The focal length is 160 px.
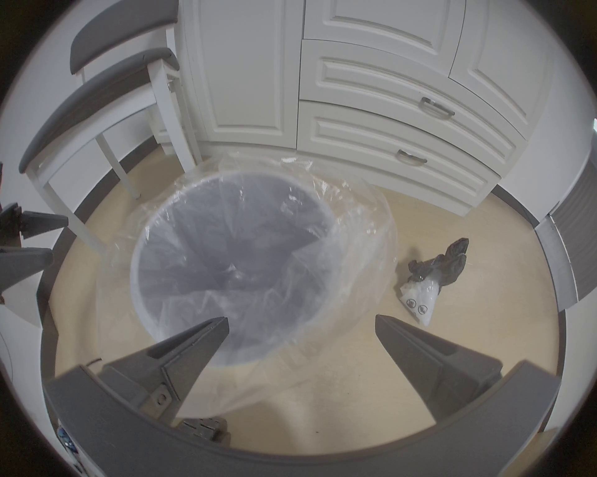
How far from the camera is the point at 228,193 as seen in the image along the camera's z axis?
21.1cm

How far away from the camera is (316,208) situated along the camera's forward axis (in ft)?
0.577

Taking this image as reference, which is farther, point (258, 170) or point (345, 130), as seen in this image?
point (345, 130)

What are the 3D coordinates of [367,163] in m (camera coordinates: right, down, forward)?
(0.247, -0.268, 0.518)

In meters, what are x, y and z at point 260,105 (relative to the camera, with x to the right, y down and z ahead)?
(-0.125, -0.443, 0.433)

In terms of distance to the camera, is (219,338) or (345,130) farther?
(345,130)

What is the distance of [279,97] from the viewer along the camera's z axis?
0.402 metres

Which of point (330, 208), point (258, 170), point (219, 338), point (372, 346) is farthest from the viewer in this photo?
point (372, 346)

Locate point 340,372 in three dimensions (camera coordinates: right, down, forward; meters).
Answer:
(0.086, 0.272, 0.266)

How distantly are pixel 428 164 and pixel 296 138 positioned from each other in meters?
0.472

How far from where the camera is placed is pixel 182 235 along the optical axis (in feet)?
0.621

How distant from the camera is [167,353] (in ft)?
0.129

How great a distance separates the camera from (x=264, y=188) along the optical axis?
20.2 cm

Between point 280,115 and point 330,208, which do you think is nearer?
point 330,208

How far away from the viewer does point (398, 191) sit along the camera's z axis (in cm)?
57.2

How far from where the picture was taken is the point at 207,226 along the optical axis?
214mm

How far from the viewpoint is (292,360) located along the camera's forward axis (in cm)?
27.9

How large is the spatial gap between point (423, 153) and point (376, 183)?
207mm

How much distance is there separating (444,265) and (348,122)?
1.547 ft

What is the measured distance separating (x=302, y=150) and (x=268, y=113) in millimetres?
178

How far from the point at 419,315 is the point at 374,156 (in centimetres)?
49.8

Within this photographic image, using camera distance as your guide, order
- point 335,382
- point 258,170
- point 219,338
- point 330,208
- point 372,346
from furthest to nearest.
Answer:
point 372,346 > point 335,382 > point 258,170 > point 330,208 > point 219,338

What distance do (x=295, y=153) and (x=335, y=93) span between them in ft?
0.854
